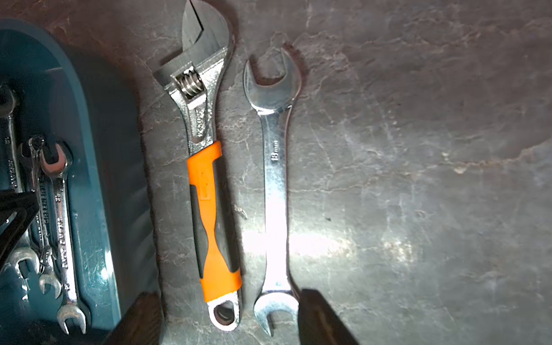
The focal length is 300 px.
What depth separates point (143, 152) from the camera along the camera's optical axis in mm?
206

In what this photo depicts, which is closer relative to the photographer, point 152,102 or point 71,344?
point 152,102

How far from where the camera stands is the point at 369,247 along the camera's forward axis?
7.94 inches

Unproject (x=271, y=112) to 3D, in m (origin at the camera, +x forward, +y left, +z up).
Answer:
(0.184, 0.004, 0.035)

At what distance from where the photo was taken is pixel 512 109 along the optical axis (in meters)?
0.18

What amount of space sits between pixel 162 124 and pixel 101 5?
89 mm

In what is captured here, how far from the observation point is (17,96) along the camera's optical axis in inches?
8.05

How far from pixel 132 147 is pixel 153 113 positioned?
1.17 inches

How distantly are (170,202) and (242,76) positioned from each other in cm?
9.8

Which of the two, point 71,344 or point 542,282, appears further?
point 71,344

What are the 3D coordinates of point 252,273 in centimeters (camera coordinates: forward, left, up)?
(21.6, 1.8, -6.3)

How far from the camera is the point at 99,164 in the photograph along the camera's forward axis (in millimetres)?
142

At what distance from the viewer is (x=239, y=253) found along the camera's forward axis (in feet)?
0.70

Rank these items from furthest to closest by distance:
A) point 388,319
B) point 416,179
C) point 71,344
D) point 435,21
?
point 71,344
point 388,319
point 416,179
point 435,21

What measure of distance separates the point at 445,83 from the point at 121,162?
0.18 meters

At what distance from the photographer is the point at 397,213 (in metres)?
0.20

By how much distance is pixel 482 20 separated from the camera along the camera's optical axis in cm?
16.7

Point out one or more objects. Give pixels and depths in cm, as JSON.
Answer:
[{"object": "orange-handled adjustable wrench", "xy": [209, 200], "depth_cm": 19.2}, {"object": "silver open-ended wrench", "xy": [276, 190], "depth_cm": 19.6}, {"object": "box", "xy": [98, 134], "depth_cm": 14.1}]
